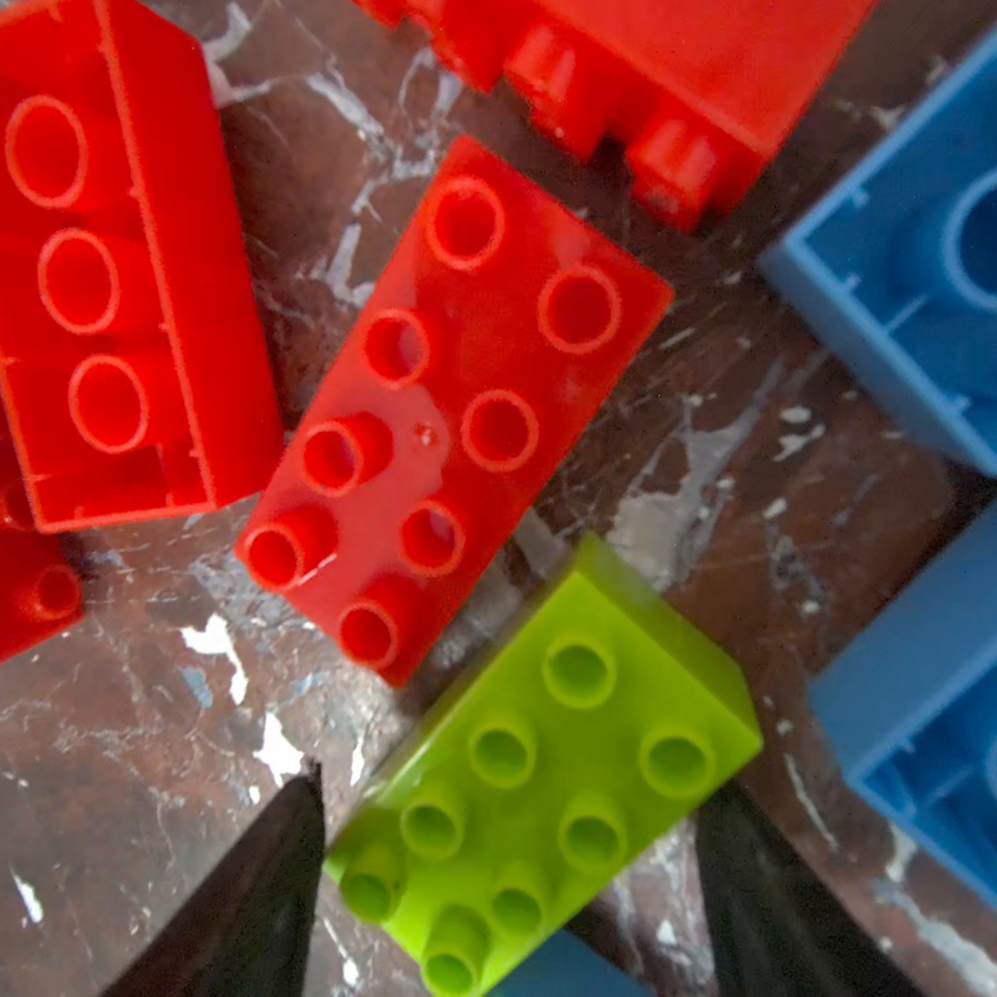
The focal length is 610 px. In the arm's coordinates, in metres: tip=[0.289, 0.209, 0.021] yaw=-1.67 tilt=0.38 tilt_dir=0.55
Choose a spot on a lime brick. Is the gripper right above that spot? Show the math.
Lime brick: pixel (549, 759)
Spot straight below the gripper: (506, 805)
Offset right in the image ≈ 0.008 m
Offset up in the image ≈ 0.013 m
Image right, in the arm's axes = (cos(yaw), sin(yaw)) = (cos(-1.67), sin(-1.67)) = (-0.099, -0.995)
Image up, in the arm's axes = (-sin(yaw), cos(yaw)) = (0.995, -0.099)
Move = offset right × image right + offset up × image up = 0.008 × (-0.099, -0.995) + 0.013 × (0.995, -0.099) = (0.012, -0.009) m
New position = tip + move = (0.289, 0.209) + (0.012, -0.009) = (0.301, 0.200) m
Length of the move = √(0.012² + (-0.009)²) = 0.015 m
Lined up (within 0.02 m)? 0.015 < 0.02, so yes
